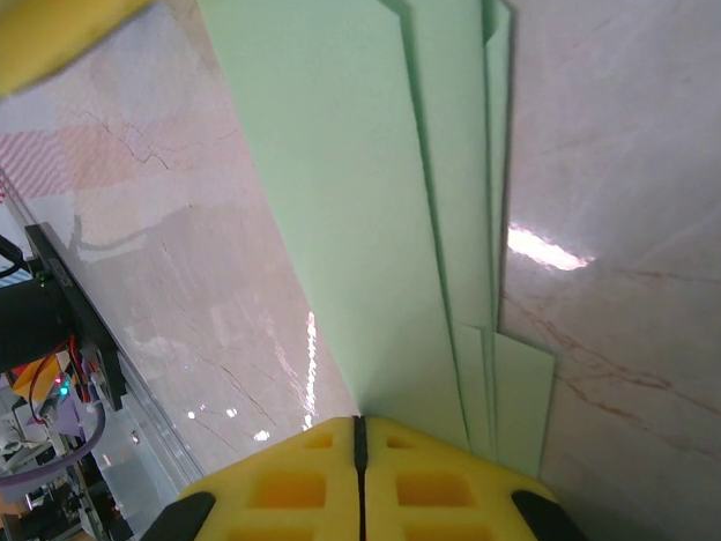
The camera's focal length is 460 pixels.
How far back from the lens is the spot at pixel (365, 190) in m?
Approximately 0.072 m
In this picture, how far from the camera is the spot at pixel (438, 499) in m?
Approximately 0.069 m
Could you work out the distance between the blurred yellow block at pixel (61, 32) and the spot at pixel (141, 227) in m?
Approximately 0.094 m
